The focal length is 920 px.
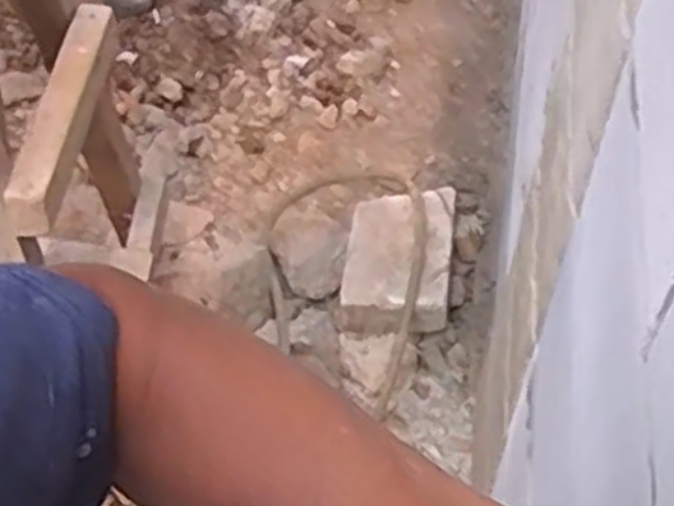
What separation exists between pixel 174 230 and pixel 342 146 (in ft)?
1.28

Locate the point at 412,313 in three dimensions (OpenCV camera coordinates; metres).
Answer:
(0.131, 0.105, 1.599)

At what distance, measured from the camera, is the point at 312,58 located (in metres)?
2.02

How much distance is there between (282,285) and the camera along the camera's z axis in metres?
1.66

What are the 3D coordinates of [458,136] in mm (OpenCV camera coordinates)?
(265, -254, 2015)

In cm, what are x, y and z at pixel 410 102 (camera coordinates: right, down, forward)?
(16.2, -33.1, 204.0)

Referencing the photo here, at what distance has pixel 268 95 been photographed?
77.52 inches

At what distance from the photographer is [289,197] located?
188.3 centimetres

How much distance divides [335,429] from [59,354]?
86 millimetres

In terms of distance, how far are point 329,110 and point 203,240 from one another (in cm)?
39.6

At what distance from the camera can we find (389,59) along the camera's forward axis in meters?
2.08

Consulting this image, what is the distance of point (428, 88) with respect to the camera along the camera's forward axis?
205.5 centimetres

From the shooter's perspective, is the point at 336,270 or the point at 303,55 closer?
the point at 336,270

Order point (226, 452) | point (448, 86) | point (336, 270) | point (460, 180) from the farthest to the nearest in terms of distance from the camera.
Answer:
point (448, 86), point (460, 180), point (336, 270), point (226, 452)

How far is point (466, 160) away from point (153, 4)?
29.59 inches

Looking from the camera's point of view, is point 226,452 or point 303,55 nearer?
point 226,452

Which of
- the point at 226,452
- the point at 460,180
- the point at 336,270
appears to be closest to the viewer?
the point at 226,452

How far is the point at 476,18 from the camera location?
2177mm

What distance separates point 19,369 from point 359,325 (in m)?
1.40

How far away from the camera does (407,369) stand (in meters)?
1.68

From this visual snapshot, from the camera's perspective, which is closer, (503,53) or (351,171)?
(351,171)

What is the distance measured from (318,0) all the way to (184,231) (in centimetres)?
65.1

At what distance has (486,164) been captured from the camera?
1880 millimetres
